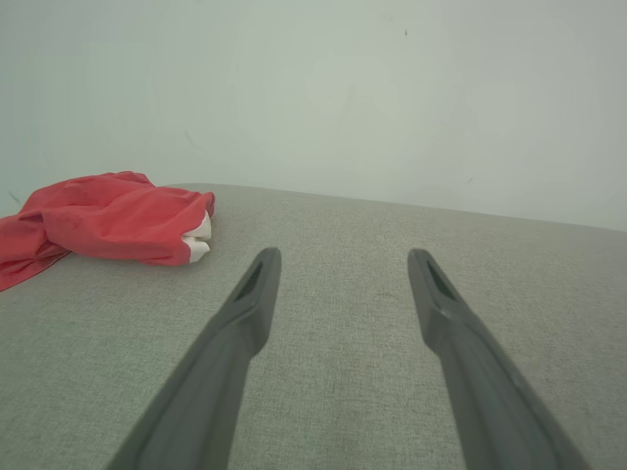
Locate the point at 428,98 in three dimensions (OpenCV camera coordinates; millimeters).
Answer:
(215, -254, 574)

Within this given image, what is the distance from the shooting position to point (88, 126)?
681 millimetres

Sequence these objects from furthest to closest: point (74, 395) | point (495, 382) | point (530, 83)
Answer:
1. point (530, 83)
2. point (74, 395)
3. point (495, 382)

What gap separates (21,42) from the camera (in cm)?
61.5

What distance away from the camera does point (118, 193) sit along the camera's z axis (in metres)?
0.346

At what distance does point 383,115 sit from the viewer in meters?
0.598

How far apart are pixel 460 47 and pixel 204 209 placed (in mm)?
518

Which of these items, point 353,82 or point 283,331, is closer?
point 283,331

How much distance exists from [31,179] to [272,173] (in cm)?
57.3

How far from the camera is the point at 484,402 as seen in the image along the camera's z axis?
0.059 m

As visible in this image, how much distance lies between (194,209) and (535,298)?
0.330 metres

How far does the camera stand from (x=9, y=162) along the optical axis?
2.440 feet

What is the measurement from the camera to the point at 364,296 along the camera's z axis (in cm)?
28.0

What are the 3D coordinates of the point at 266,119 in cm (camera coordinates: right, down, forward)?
(-9.0, -22.8, 62.8)

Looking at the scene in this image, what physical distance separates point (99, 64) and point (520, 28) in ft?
2.538

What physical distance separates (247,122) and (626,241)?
25.57 inches

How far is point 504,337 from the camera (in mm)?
245

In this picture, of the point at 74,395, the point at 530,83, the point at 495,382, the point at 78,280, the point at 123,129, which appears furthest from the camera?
the point at 123,129

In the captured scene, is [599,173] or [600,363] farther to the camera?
[599,173]

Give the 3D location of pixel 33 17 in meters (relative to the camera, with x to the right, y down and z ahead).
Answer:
(-0.528, -0.409, 0.589)

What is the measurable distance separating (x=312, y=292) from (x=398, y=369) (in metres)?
0.095

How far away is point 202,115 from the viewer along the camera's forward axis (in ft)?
2.103

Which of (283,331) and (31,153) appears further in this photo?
(31,153)
